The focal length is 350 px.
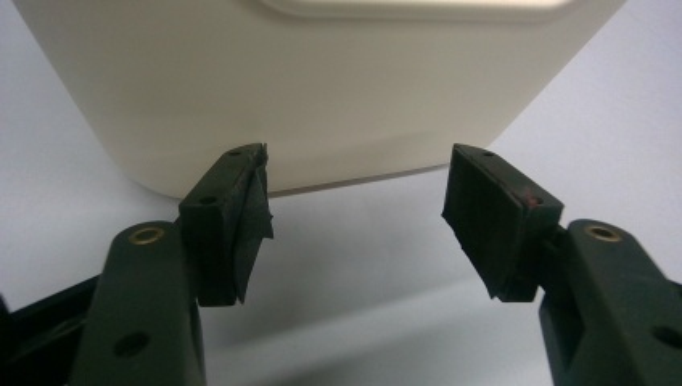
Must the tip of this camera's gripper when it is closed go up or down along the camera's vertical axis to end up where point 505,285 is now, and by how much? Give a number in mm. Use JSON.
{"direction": "down", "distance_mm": 27}

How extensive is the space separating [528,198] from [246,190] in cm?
6.6

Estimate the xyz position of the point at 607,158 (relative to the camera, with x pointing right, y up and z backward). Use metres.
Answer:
(0.157, 0.021, -0.204)

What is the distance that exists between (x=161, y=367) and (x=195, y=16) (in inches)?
2.35

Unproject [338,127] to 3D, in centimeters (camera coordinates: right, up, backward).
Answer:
(-0.1, 2.1, -11.0)

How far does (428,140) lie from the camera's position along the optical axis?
135 mm

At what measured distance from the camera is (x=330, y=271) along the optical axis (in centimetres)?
12.9

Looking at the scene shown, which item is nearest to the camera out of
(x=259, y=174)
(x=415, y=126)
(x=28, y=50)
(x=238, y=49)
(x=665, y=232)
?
(x=238, y=49)

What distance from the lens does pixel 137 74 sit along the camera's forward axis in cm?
7.6

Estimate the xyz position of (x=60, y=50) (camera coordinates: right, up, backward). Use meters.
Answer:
(-0.059, 0.030, -0.072)

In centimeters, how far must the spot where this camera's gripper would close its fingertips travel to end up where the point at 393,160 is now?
3.8

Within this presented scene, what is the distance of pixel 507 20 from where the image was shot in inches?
3.43

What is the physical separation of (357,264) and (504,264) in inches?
2.39

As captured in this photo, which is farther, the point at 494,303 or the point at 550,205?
the point at 494,303

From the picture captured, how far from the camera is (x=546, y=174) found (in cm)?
18.4

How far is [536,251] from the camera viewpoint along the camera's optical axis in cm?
7.9

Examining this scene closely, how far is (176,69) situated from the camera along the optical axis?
76mm

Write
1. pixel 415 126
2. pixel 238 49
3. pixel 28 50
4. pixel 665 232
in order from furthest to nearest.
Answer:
pixel 665 232, pixel 28 50, pixel 415 126, pixel 238 49

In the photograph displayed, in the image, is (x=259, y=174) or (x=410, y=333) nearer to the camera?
(x=259, y=174)

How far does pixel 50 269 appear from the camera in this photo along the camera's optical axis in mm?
109

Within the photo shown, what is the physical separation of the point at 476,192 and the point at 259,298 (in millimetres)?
78

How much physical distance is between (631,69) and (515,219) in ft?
0.94

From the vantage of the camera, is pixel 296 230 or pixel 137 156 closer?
pixel 137 156

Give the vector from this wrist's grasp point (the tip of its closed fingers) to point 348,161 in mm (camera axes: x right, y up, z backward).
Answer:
(-2, 7, -24)

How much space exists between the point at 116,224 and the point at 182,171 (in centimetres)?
4.2

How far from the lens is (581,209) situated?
0.18 meters

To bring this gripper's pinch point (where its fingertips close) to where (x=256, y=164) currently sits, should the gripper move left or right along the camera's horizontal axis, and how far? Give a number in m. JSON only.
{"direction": "left", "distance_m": 0.027}
